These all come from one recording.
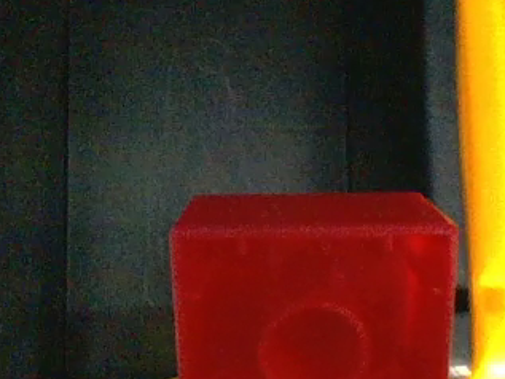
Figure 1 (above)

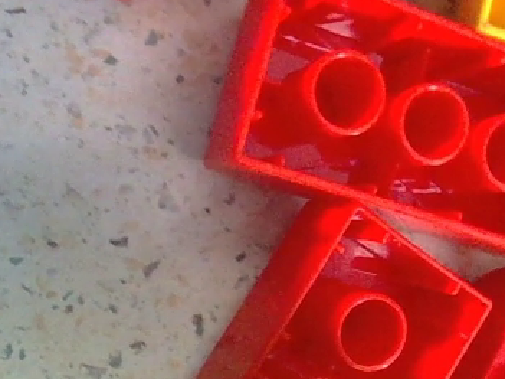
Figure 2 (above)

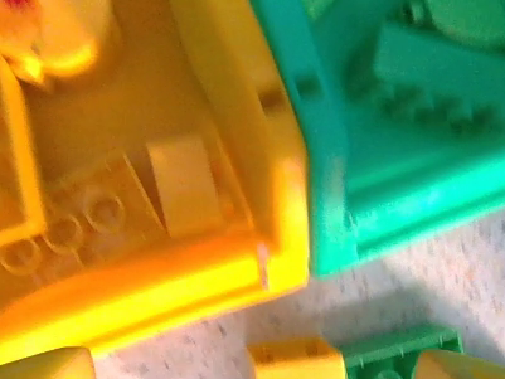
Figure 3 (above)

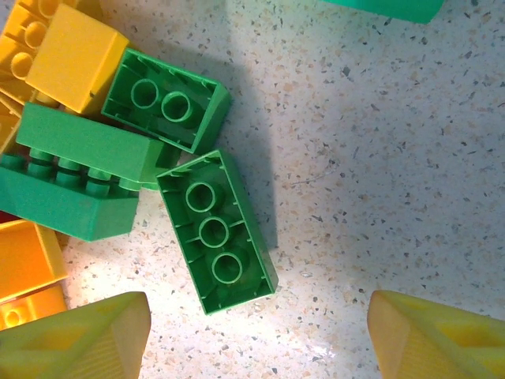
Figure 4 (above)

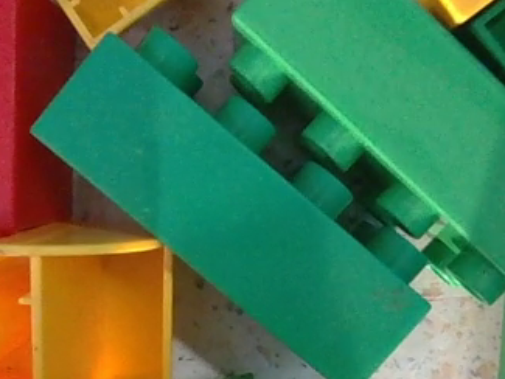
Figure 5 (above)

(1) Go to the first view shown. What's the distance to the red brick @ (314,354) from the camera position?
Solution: 3.0 inches
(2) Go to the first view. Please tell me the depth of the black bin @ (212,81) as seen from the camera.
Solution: 8.8 inches
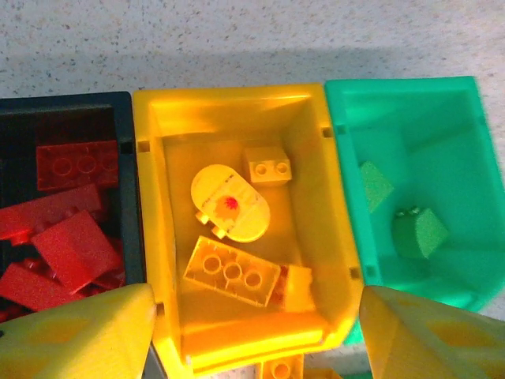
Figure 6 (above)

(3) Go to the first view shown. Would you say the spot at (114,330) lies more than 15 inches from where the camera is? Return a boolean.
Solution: false
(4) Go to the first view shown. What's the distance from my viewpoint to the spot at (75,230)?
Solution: 8.4 inches
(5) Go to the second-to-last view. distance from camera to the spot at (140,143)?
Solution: 3.6 inches
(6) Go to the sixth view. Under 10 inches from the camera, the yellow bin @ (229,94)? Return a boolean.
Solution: true
